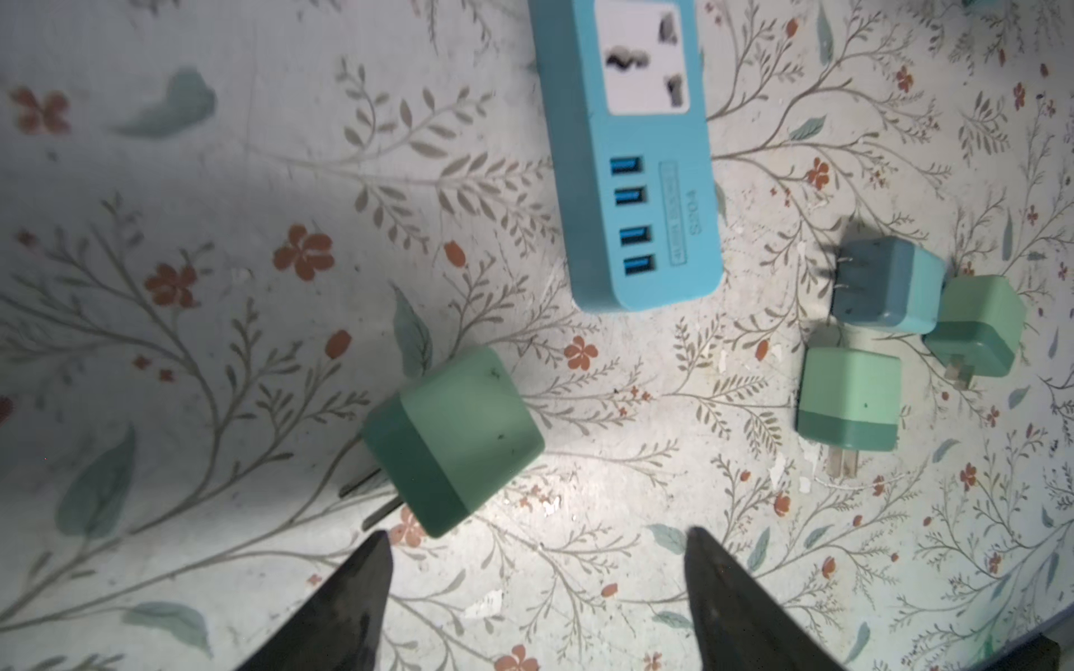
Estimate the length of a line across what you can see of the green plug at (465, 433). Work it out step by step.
Actual size ≈ 4.5 cm
Edge pixels: (392, 482), (520, 397)
Size in pixels = √((520 − 392)² + (482 − 397)²) = 154 px
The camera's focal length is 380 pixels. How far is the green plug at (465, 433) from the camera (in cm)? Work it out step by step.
Depth = focal length × actual size / size in pixels = 380 × 4.5 / 154 = 11.1 cm
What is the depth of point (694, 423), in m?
0.179
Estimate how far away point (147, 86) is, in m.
0.107
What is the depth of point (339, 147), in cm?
12.4
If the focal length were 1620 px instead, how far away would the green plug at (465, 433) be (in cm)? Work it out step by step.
Depth = focal length × actual size / size in pixels = 1620 × 4.5 / 154 = 47.3 cm
